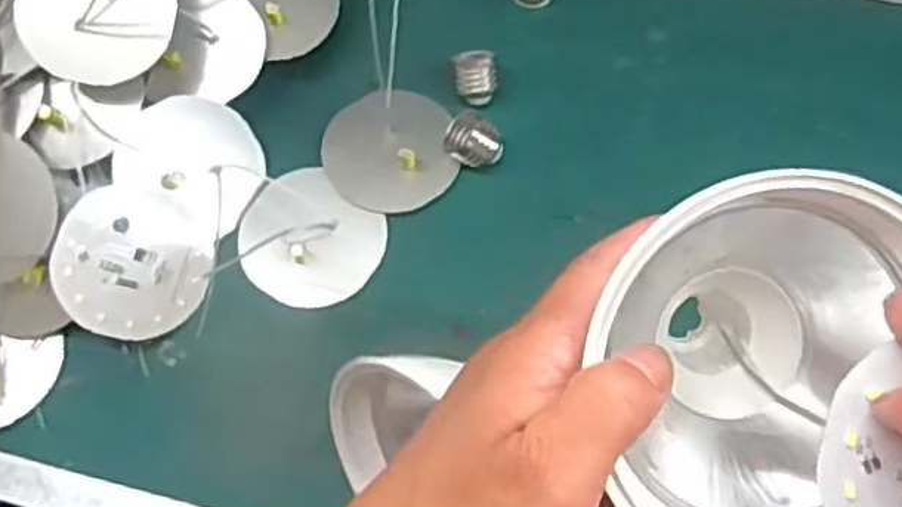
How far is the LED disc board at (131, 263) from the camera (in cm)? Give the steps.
Edge pixels: (47, 262), (215, 262)
Actual span ~ 8.3 cm
Span in the image = 215 - 47 = 168 px
Focal length ~ 870 px
Depth = focal length * actual span / span in the image = 870 * 8.3 / 168 = 43.0 cm
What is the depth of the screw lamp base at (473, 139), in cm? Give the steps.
Edge pixels: (443, 141), (503, 141)
Actual span ~ 3.3 cm
Span in the image = 503 - 443 = 60 px
Depth = focal length * actual span / span in the image = 870 * 3.3 / 60 = 47.9 cm
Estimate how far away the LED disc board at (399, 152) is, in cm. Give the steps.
Edge pixels: (321, 165), (459, 165)
Actual span ~ 7.5 cm
Span in the image = 459 - 321 = 138 px
Depth = focal length * actual span / span in the image = 870 * 7.5 / 138 = 47.3 cm
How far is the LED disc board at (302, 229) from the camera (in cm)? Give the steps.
Edge pixels: (251, 202), (364, 287)
Actual span ~ 7.4 cm
Span in the image = sqrt((364 - 251)**2 + (287 - 202)**2) = 141 px
Depth = focal length * actual span / span in the image = 870 * 7.4 / 141 = 45.7 cm
